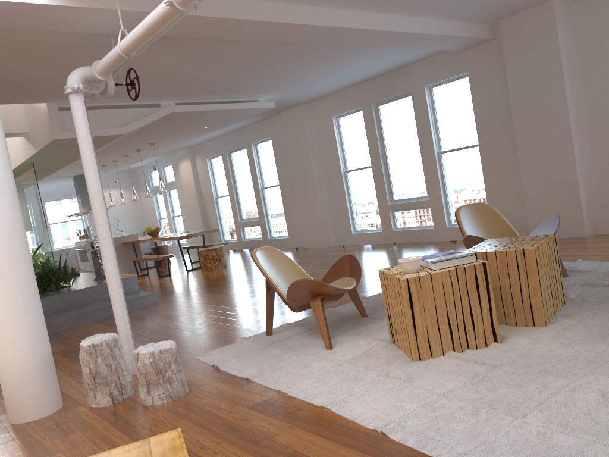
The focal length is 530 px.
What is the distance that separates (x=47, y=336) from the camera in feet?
11.5

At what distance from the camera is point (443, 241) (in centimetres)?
798

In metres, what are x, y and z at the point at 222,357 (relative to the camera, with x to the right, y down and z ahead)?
(-0.61, 0.97, 3.97)

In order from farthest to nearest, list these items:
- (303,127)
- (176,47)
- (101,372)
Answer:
(303,127) > (176,47) > (101,372)

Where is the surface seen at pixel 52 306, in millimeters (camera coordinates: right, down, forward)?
(-3215, 998, 6732)

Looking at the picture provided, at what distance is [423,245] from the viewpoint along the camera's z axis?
26.2 feet

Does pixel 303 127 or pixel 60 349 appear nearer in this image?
pixel 60 349

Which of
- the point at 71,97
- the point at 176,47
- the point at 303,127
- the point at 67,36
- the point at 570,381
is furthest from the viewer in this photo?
the point at 303,127

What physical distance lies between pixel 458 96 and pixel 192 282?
194 inches

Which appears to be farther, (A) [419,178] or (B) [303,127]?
(B) [303,127]

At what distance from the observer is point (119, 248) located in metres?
11.8

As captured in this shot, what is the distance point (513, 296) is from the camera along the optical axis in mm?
3471

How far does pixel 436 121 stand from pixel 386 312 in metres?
5.01

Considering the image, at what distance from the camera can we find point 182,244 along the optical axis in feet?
49.7

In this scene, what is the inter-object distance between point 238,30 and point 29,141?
4.19 m

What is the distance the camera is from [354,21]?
5.23 m

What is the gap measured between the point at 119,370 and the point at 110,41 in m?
2.85

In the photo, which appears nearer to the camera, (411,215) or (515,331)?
(515,331)

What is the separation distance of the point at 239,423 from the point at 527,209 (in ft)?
17.5

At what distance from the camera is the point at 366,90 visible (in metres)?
8.70

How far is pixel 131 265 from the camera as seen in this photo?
12.0 metres

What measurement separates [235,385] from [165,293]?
4.68 metres

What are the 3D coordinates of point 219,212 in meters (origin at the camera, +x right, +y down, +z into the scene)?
(-2.14, -0.40, 13.24)
